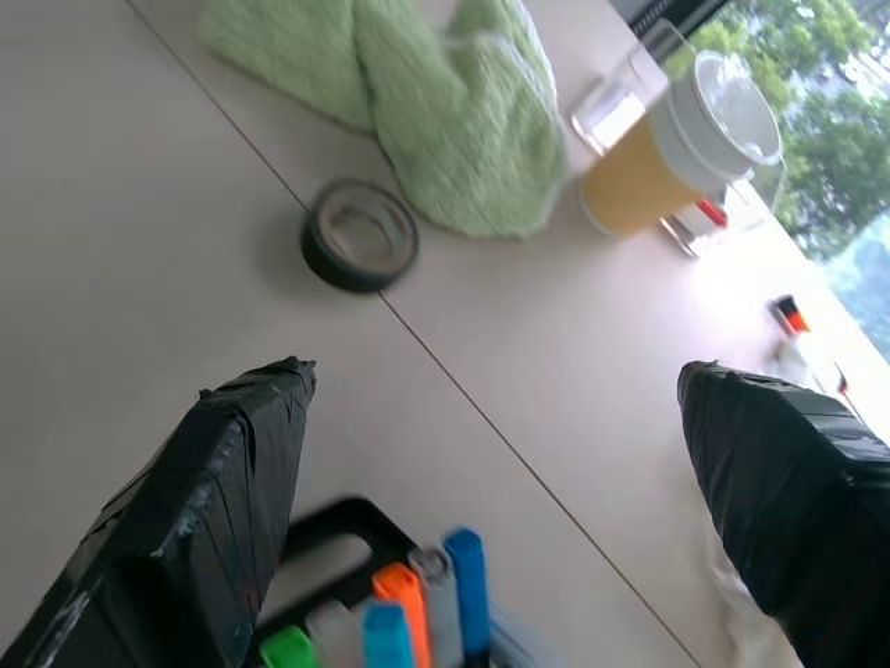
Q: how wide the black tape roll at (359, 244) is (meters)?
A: 0.05 meters.
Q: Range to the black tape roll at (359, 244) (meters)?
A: 0.24 meters.
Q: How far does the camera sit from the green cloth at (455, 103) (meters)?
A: 0.27 meters.
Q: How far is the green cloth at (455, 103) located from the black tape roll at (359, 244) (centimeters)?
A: 9 centimeters.
